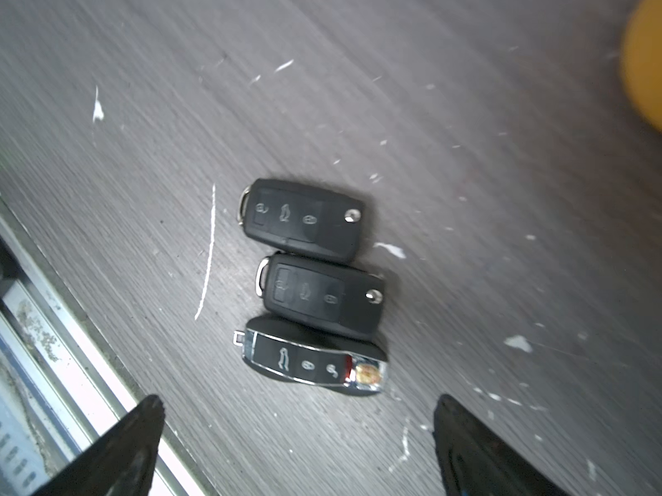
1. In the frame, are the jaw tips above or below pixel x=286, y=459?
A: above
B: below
A
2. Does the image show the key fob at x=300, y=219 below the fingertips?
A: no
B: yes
A
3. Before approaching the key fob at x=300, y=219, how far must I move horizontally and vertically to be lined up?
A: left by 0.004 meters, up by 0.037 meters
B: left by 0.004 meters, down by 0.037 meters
A
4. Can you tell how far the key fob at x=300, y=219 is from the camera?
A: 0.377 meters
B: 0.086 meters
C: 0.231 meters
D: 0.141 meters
D
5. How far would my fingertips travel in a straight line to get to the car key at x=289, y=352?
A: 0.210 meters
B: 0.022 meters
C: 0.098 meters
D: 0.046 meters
D
